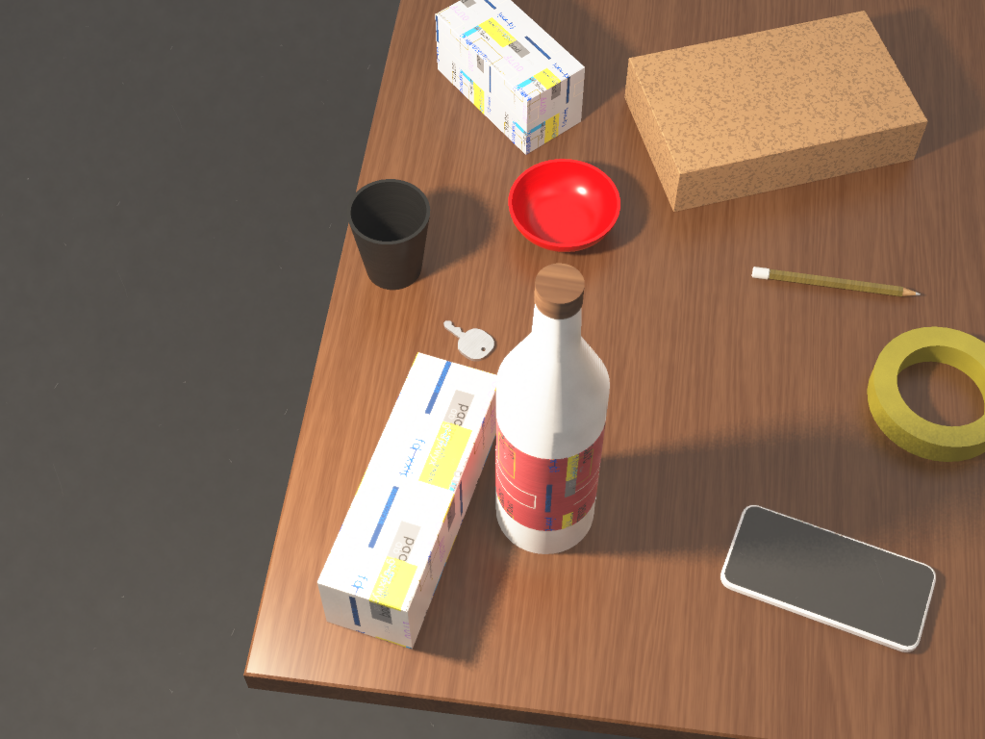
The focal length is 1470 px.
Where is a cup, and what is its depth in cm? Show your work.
Position in the image: (390, 221)
Opposite edges: (388, 179), (388, 289)
Size in pixels = 289 − 179 = 110 px
Real size ≈ 9.3 cm
Depth = focal length × real size / size in pixels = 1470 × 9.3 / 110 = 124.3 cm
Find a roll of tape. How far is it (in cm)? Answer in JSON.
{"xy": [903, 418], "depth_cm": 115.9}
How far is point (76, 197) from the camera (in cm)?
216.2
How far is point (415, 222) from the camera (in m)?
1.243
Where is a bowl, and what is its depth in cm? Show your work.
Position in the image: (564, 205)
Opposite edges: (509, 205), (619, 205)
Size in pixels = 619 − 509 = 110 px
Real size ≈ 9.6 cm
Depth = focal length × real size / size in pixels = 1470 × 9.6 / 110 = 128.3 cm
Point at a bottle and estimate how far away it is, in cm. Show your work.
Position in the image: (550, 422)
Opposite edges: (496, 408), (606, 408)
Size in pixels = 606 − 496 = 110 px
Real size ≈ 7.3 cm
Depth = focal length × real size / size in pixels = 1470 × 7.3 / 110 = 97.6 cm
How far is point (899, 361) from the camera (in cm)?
118.8
